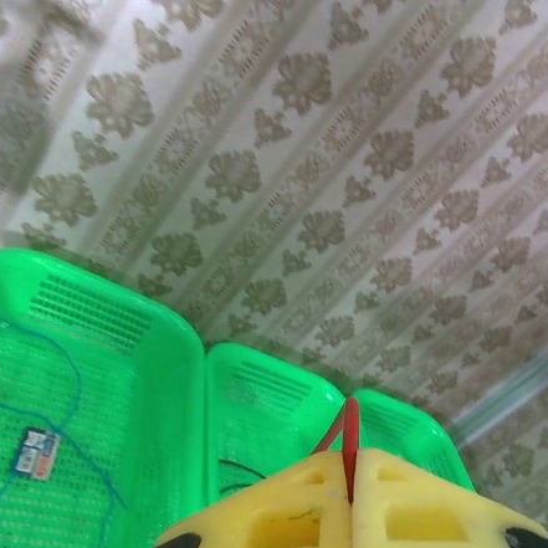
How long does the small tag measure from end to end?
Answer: 0.048 meters
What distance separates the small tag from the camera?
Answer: 0.496 meters
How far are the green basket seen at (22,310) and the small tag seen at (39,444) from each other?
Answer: 0.168 meters
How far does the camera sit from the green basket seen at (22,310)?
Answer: 0.568 meters
